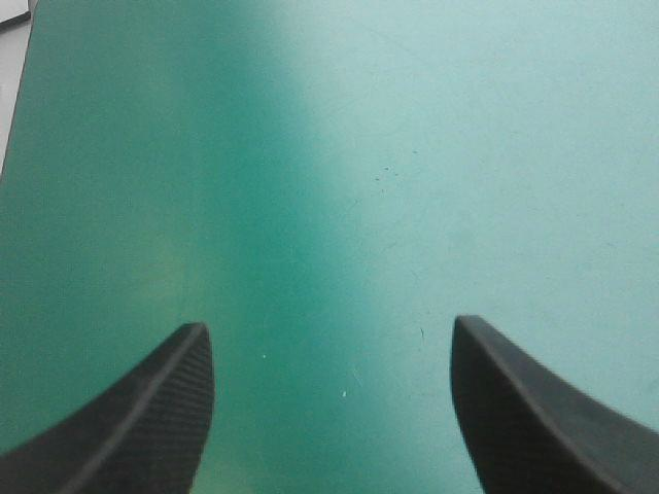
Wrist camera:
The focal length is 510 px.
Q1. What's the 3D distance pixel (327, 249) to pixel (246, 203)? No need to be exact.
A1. 9 centimeters

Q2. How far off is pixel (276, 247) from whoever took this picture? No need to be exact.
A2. 41 centimeters

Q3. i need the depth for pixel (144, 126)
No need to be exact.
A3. 52 centimeters

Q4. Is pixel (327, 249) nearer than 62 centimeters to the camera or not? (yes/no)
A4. Yes

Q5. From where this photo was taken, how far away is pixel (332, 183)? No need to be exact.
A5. 44 centimeters

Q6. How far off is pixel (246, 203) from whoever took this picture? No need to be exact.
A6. 44 centimeters

